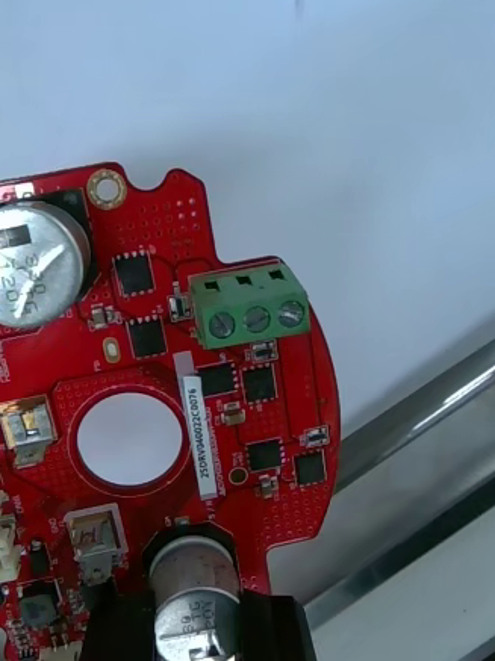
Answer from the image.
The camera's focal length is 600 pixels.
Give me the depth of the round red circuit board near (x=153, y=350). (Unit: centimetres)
That's 10.0 centimetres.

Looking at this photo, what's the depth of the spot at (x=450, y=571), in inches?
That's 8.8 inches.

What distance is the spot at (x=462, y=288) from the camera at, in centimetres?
Estimated at 18.3 centimetres.

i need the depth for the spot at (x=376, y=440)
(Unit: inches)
The depth is 7.3 inches.

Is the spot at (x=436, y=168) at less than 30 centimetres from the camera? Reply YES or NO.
YES

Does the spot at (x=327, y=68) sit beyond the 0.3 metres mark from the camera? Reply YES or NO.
NO

